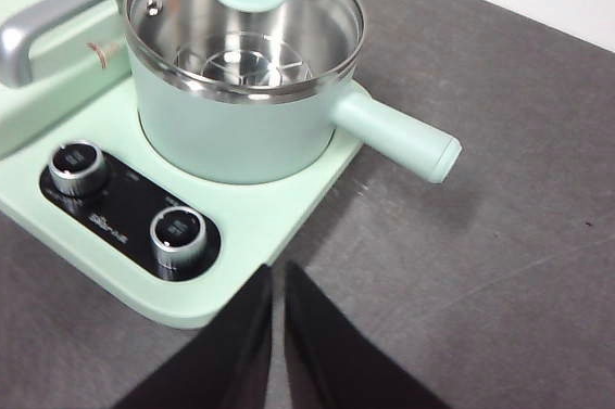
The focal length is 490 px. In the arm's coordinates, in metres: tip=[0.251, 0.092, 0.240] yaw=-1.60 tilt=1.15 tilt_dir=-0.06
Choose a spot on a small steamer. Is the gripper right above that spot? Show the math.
Small steamer: at (241, 126)
Where the gripper would land: below the image
Gap right in the image ≈ -0.015 m
Gap up in the image ≈ 0.157 m
Image right, in the arm's axes = (cos(yaw), sin(yaw)) = (cos(-1.60), sin(-1.60)) = (-0.029, -1.000)
Image up, in the arm's axes = (-sin(yaw), cos(yaw)) = (1.000, -0.029)
Move = gap right × image right + gap up × image up = -0.015 × (-0.029, -1.000) + 0.157 × (1.000, -0.029) = (0.157, 0.010) m
Goal = tip + move = (0.251, 0.092) + (0.157, 0.010) = (0.408, 0.102) m
Distance to move = √(0.157² + 0.010²) = 0.157 m
Lined up (within 0.02 m)? 0.157 ≥ 0.02, so no
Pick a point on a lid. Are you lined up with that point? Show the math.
Lid: at (246, 8)
Where the gripper would land: below the image
Gap right in the image ≈ -0.016 m
Gap up in the image ≈ 0.212 m
Image right, in the arm's axes = (cos(yaw), sin(yaw)) = (cos(-1.60), sin(-1.60)) = (-0.029, -1.000)
Image up, in the arm's axes = (-sin(yaw), cos(yaw)) = (1.000, -0.029)
Move = gap right × image right + gap up × image up = -0.016 × (-0.029, -1.000) + 0.212 × (1.000, -0.029) = (0.212, 0.010) m
Goal = tip + move = (0.251, 0.092) + (0.212, 0.010) = (0.463, 0.102) m
Distance to move = √(0.212² + 0.010²) = 0.212 m
Lined up (within 0.02 m)? 0.212 ≥ 0.02, so no
